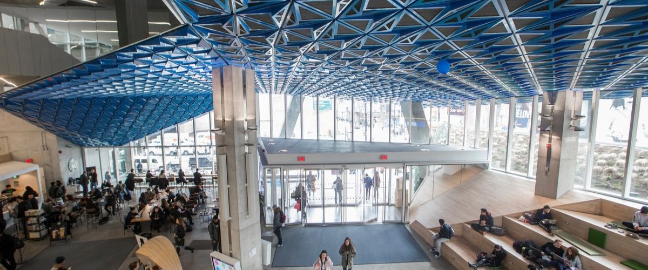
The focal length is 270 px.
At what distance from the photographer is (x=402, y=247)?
10.4m

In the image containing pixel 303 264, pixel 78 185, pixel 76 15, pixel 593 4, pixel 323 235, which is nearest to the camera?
pixel 593 4

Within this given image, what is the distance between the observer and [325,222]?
1270cm

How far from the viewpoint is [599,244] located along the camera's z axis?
8422mm

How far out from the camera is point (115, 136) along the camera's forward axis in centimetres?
1914

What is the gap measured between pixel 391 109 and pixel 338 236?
10.2 meters

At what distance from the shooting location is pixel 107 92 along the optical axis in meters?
12.5

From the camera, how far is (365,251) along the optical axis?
10000 millimetres

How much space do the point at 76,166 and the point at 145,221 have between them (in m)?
11.6

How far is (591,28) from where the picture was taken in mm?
4188

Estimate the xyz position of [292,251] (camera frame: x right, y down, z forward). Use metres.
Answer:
(-1.15, 4.34, 10.05)

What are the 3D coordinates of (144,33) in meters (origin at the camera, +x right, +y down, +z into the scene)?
(-3.44, -1.95, 5.18)

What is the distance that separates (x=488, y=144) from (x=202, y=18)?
15.6m

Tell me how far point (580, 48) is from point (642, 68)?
355cm

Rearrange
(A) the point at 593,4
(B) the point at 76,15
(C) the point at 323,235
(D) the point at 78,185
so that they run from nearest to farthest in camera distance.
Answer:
(A) the point at 593,4
(B) the point at 76,15
(C) the point at 323,235
(D) the point at 78,185

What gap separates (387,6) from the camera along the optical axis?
3736mm

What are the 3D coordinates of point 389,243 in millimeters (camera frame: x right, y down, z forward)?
(2573, 4267, 10625)

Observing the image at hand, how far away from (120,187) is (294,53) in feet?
46.4

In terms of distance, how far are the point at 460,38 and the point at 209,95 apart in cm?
1747

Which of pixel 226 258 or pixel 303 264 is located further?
pixel 303 264

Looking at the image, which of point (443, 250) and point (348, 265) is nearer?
point (348, 265)

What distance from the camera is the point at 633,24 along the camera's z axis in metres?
4.00

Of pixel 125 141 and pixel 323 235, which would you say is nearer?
pixel 323 235
